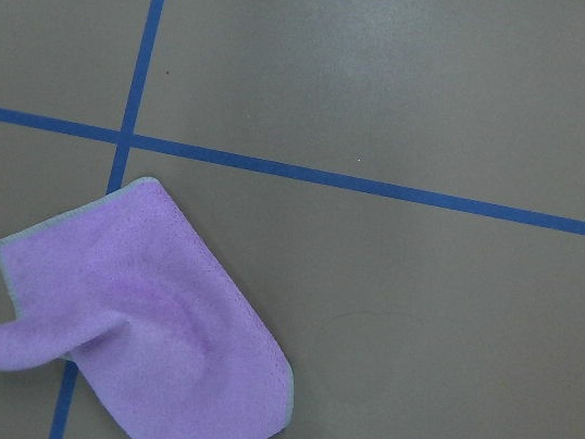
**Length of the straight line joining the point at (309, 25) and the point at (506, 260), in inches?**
9 in

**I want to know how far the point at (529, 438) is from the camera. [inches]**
14 in

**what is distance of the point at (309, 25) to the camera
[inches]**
15 in

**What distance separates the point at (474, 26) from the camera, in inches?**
15 in

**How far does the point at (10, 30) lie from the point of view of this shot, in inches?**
15 in

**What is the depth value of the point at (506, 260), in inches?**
15 in

